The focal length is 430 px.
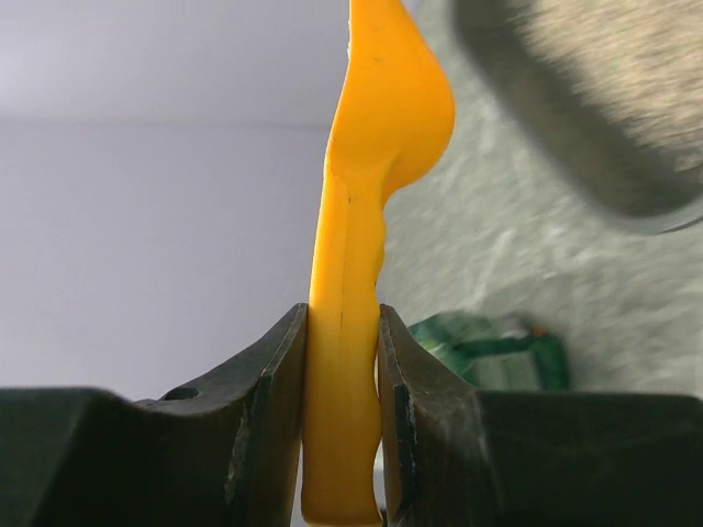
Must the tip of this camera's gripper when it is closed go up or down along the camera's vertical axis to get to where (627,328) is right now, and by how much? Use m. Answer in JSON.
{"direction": "down", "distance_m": 0.030}

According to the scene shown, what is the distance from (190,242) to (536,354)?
0.712 metres

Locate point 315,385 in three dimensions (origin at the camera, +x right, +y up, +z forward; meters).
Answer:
(-0.013, -0.035, 0.123)

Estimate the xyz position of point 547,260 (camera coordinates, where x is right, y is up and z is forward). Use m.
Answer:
(0.168, 0.001, 0.386)

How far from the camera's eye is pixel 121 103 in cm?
85.8

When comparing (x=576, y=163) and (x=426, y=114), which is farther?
(x=576, y=163)

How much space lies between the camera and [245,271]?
2.875 ft

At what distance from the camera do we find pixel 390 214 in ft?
2.615

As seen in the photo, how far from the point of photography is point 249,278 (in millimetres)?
875

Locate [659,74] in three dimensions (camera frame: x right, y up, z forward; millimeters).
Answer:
(186, 117, 265)

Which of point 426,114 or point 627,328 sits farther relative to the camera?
point 627,328

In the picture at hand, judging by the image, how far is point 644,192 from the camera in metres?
0.257

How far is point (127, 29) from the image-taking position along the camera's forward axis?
2.232 feet

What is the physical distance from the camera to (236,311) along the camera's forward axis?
851 millimetres

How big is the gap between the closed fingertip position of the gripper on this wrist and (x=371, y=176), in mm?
50

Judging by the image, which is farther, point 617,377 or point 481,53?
point 481,53

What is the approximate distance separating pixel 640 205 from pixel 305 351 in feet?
0.725

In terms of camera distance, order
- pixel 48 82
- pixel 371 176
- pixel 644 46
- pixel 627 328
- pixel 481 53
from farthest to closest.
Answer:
pixel 48 82 > pixel 481 53 > pixel 627 328 > pixel 644 46 > pixel 371 176

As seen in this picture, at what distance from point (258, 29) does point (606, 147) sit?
2.025 feet

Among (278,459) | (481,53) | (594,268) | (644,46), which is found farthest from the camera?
(481,53)

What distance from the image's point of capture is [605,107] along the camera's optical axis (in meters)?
0.310

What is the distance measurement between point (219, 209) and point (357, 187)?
0.806 meters

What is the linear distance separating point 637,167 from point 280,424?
288 mm

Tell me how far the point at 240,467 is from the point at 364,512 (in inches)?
2.43

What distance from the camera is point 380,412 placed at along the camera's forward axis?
121 mm

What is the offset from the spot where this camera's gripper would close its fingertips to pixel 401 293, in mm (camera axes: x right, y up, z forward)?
(78, -38, 607)

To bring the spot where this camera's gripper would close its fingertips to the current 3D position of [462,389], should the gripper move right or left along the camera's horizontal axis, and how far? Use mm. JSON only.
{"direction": "right", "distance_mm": 24}
